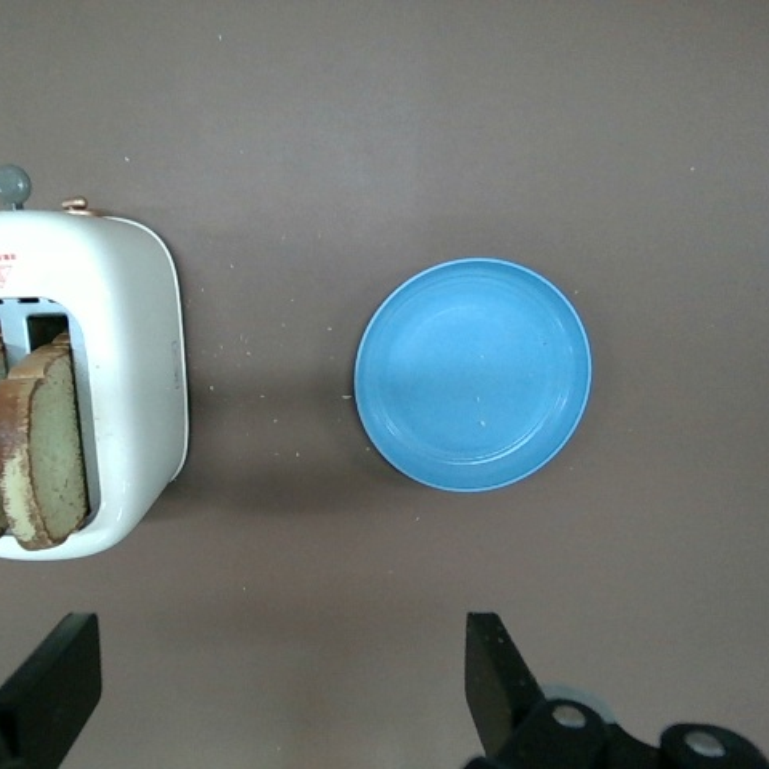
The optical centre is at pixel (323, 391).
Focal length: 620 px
State the position of the white toaster relative to the fingertips of the gripper as x, y, z values in centimeters, with the camera axes being x forward, y left, z up.
(19.7, 15.6, 13.1)

